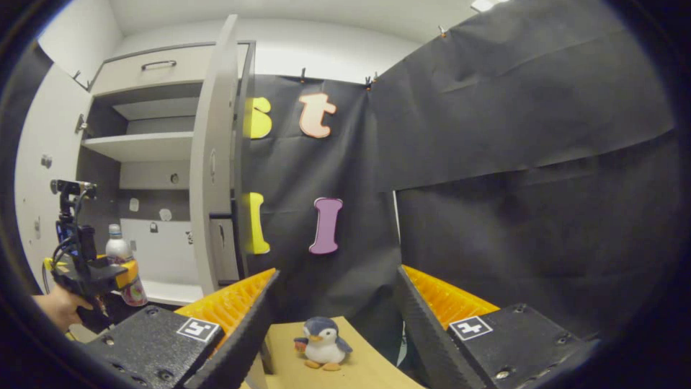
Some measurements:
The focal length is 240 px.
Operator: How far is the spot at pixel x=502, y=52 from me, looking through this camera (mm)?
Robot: approximately 446 millimeters
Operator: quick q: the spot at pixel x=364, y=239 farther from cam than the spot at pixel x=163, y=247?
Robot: yes
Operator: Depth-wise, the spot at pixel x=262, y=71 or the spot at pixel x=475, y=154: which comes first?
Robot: the spot at pixel x=475, y=154
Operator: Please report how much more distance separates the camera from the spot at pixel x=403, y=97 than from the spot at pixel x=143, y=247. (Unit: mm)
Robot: approximately 402 millimeters
